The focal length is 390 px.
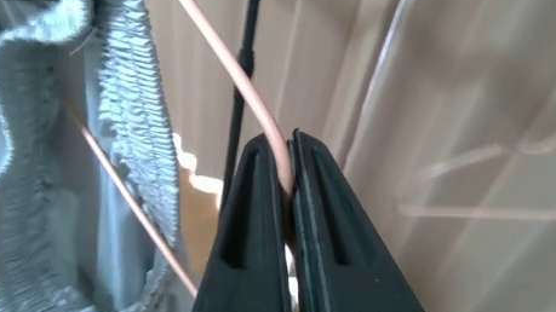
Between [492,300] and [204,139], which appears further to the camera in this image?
[204,139]

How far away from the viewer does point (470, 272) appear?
72.2 cm

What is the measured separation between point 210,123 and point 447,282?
2.200ft

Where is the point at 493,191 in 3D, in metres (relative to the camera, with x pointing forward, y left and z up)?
(0.630, -0.339, -0.057)

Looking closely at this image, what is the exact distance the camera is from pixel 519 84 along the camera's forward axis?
1.772 ft

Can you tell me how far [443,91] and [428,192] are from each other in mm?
191

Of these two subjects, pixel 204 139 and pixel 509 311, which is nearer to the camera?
pixel 509 311

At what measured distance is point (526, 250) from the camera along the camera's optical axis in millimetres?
638

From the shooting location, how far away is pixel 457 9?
1.794ft

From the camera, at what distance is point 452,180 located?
26.27 inches

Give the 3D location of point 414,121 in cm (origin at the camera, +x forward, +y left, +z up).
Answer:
(66.2, -22.7, 5.7)

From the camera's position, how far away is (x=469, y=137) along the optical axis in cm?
61.5

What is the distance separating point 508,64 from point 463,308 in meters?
0.480

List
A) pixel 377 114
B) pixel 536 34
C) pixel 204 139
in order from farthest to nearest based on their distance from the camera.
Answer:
pixel 204 139, pixel 377 114, pixel 536 34

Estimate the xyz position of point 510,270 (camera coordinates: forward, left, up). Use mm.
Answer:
(669, -390, -193)

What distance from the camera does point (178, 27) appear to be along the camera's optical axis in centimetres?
98.2

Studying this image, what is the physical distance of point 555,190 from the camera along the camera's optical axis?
572 mm

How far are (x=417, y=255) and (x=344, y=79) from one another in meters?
0.378

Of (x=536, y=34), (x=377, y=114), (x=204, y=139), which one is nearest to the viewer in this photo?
(x=536, y=34)

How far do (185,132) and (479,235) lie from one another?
81.5 cm

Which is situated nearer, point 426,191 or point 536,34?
point 536,34

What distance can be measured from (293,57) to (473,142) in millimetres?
347

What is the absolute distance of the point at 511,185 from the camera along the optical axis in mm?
607
